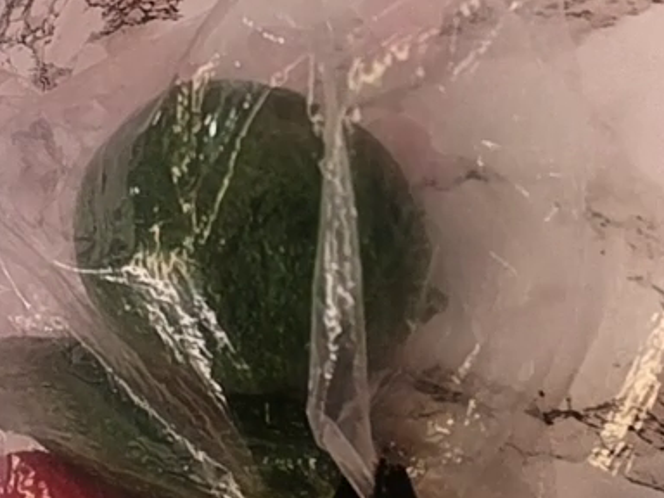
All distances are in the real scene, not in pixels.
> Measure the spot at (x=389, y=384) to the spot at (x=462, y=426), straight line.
2.0 centimeters
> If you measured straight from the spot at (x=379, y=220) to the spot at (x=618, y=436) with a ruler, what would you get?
6.4 centimeters
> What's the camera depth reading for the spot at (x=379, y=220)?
10.8 centimeters
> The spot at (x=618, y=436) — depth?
10.5 centimeters
